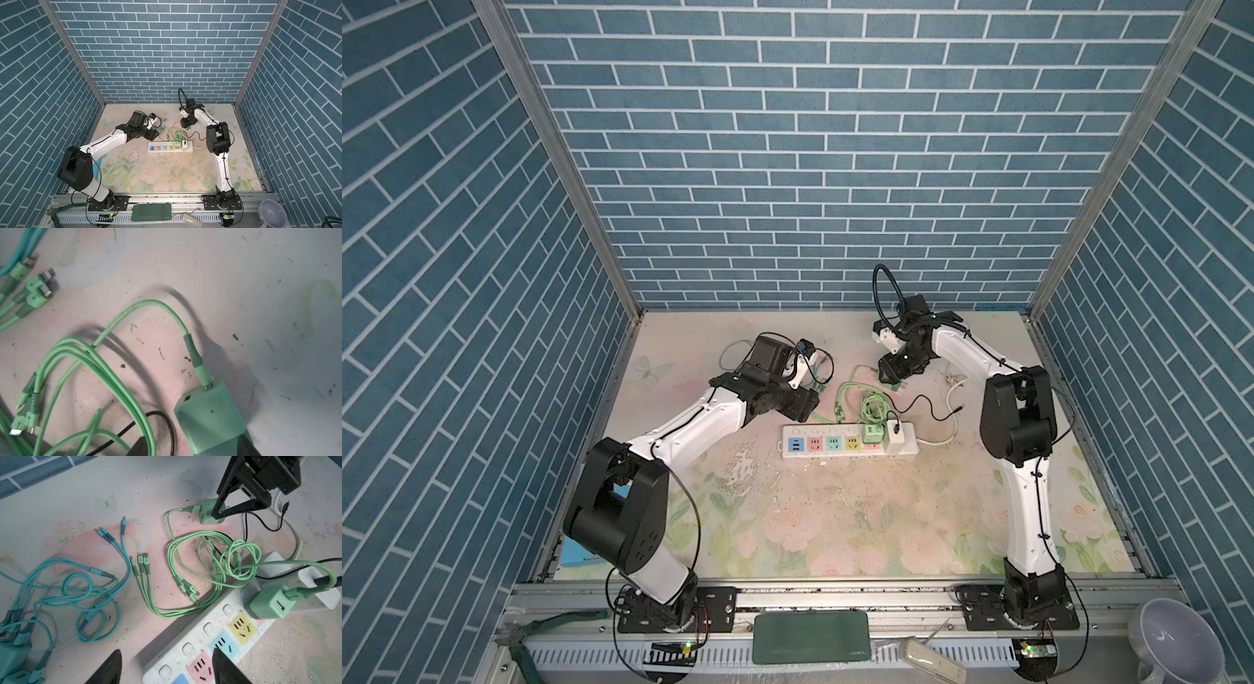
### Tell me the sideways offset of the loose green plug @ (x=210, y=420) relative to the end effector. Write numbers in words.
Fourteen millimetres right

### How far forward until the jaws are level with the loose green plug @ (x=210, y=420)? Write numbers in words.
Fourteen millimetres

